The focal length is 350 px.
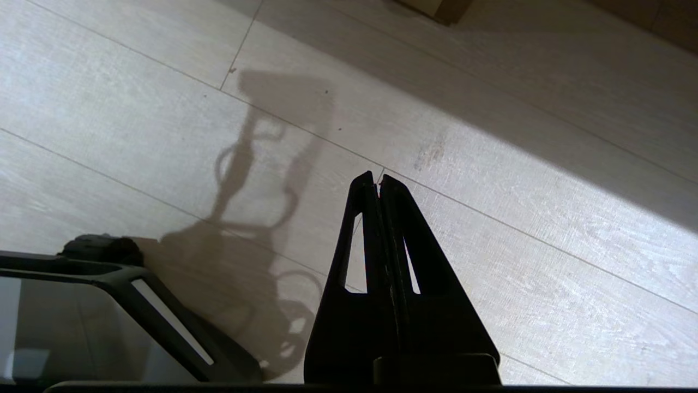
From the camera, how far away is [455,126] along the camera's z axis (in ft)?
1.888

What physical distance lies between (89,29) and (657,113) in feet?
3.073

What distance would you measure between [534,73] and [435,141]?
0.657ft

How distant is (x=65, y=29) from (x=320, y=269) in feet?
1.798

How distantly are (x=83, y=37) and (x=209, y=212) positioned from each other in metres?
0.335

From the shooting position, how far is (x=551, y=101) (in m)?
0.582

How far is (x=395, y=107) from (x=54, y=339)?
0.505 m

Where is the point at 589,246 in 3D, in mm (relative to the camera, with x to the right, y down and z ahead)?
(402, 86, 589)

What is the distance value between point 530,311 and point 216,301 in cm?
51.8

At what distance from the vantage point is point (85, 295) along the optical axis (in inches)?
12.12

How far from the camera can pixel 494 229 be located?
0.580 m

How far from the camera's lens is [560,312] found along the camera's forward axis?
589mm

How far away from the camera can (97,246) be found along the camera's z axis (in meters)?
0.448

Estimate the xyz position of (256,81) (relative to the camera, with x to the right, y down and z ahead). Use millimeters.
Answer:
(-152, -182, 560)

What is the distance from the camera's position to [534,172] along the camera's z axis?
0.582 metres

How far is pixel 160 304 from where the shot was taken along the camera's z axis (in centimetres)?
35.5

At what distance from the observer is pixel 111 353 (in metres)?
0.312

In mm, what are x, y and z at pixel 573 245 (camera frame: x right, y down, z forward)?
(375, 83, 587)
